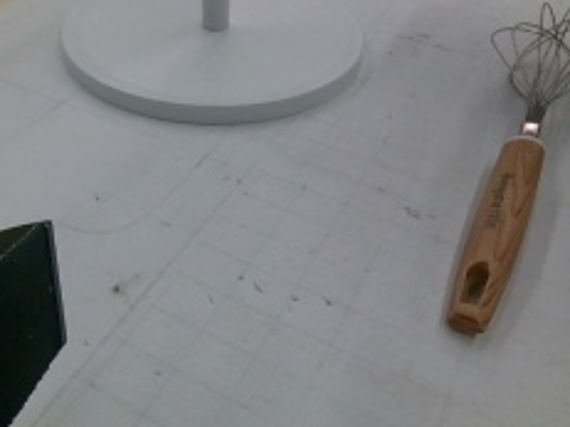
Point to a whisk, then give the depth in cm. It may not be in the frame, in which case answer 'None'. Answer: 504,196, 25.6 cm
Can you tell how far pixel 354,270 is from the camera? Answer in cm. Answer: 24.3 cm.
For the log: distance between pixel 260,75 and pixel 408,117? Answer in cm. Answer: 9.6 cm.
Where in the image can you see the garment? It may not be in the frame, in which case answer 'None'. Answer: None
